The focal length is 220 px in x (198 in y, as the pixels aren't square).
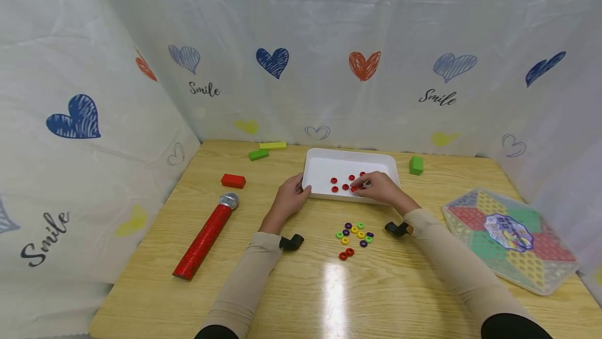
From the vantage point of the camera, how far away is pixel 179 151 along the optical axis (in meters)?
0.633

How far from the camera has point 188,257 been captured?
1.504 ft

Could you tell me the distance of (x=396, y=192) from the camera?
0.507 meters

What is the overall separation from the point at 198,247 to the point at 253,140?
0.413 meters

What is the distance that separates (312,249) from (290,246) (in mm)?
56

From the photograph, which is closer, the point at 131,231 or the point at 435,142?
the point at 131,231

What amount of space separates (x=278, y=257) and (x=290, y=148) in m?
0.402

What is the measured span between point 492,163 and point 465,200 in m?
0.263

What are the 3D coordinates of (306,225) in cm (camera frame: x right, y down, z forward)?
(0.8, 15.8, 56.1)

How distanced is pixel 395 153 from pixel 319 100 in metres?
0.358

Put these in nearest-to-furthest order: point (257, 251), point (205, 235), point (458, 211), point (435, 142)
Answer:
point (257, 251)
point (205, 235)
point (458, 211)
point (435, 142)

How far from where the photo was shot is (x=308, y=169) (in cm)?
65.4

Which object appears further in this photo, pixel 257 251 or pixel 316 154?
pixel 316 154

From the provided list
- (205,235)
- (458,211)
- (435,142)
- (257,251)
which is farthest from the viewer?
(435,142)

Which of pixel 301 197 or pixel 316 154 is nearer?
pixel 301 197

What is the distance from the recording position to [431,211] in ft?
1.942

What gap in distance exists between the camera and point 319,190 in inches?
24.69

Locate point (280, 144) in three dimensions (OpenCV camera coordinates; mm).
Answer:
(-80, -94, 749)

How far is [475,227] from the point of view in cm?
55.1

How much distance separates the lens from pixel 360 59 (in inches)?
19.19

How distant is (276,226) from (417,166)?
47.2 centimetres

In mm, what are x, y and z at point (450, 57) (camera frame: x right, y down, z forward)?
(323, -273, 479)

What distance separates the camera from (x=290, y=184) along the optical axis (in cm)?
55.8
